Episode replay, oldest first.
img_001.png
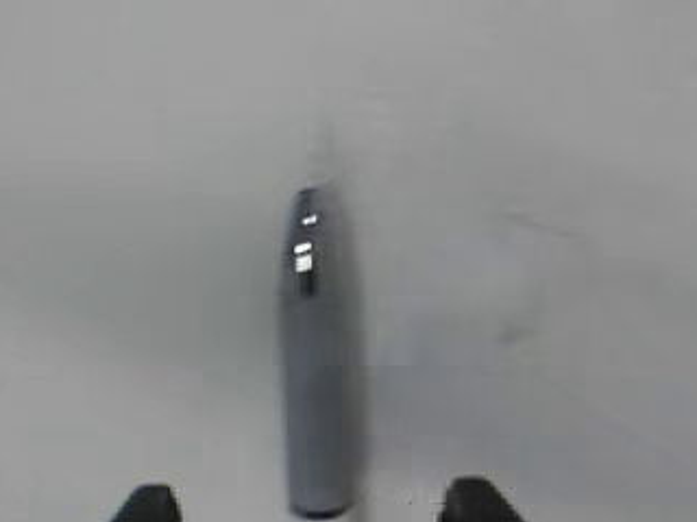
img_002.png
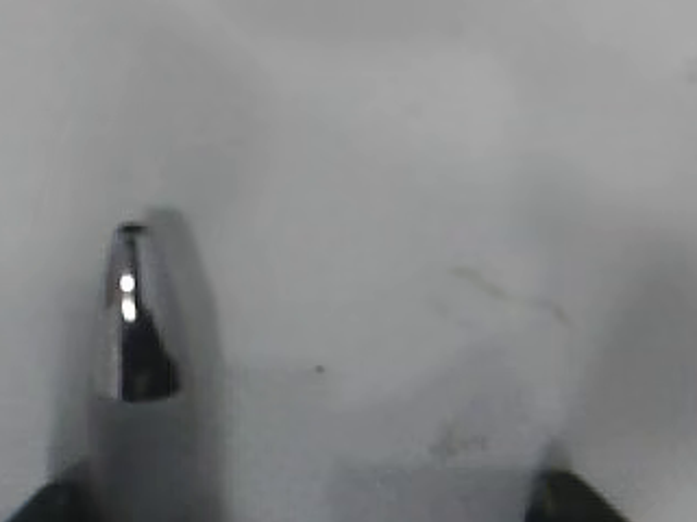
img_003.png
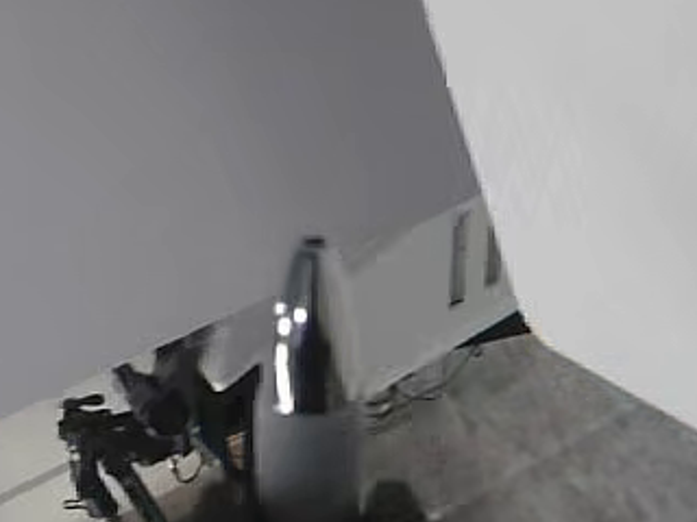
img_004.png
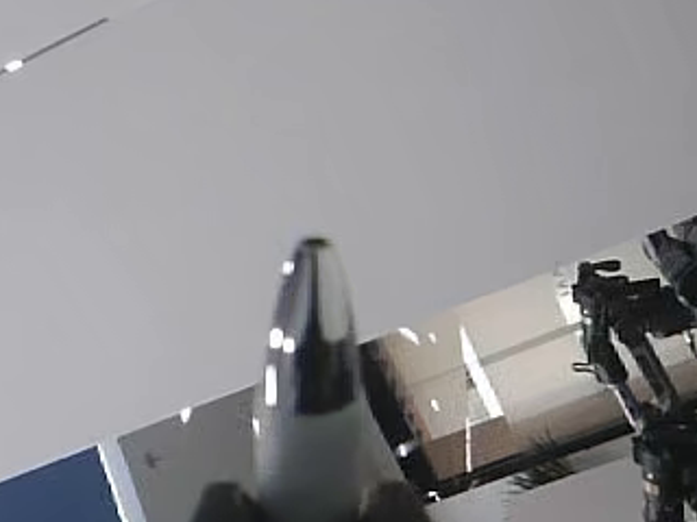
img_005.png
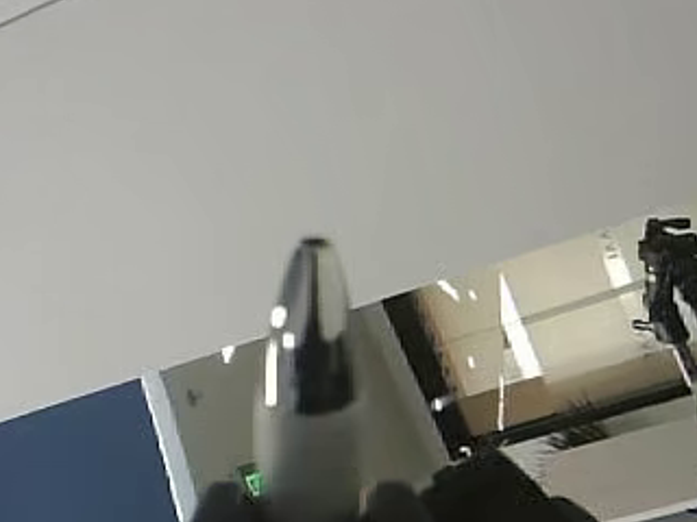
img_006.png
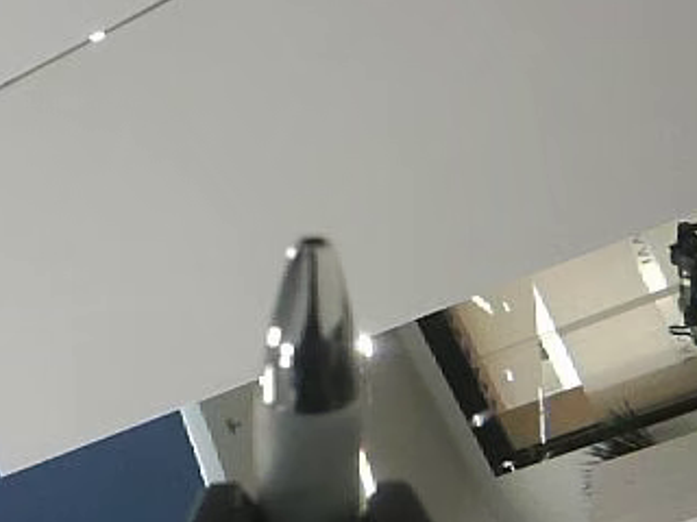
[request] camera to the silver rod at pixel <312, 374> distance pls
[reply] Roughly 10.2 centimetres
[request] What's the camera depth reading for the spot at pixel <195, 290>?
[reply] Roughly 118.7 centimetres
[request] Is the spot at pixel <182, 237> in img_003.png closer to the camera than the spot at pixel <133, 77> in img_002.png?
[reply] No
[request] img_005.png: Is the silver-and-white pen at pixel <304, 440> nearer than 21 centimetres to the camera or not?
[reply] Yes
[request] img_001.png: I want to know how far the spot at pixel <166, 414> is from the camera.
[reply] Roughly 19.8 centimetres
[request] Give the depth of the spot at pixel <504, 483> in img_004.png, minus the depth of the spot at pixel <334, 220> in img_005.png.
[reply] 470.6 centimetres
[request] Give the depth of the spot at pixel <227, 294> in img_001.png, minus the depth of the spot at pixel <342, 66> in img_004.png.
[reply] -91.2 centimetres
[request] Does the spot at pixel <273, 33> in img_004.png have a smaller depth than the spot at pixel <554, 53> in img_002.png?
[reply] No
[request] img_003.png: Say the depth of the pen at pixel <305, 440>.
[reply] Roughly 10.3 centimetres
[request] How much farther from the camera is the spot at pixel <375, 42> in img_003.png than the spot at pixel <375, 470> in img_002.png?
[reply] 106.5 centimetres
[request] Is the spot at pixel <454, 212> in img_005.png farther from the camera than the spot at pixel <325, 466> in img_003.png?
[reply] Yes
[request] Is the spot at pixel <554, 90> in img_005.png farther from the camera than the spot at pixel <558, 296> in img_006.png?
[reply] No
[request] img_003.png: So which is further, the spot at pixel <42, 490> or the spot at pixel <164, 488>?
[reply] The spot at pixel <42, 490>
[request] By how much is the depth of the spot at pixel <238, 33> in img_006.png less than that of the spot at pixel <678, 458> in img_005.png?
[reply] 314.7 centimetres
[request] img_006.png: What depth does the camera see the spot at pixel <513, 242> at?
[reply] Roughly 111.7 centimetres
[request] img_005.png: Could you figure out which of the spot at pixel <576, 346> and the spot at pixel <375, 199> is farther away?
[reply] The spot at pixel <576, 346>
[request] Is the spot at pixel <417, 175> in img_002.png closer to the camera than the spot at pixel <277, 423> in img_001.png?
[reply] Yes
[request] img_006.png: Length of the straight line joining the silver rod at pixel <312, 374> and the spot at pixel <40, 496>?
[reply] Roughly 299.0 centimetres
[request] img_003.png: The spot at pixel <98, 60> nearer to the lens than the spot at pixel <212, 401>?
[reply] Yes
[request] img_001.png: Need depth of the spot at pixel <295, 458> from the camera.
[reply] Roughly 18.8 centimetres
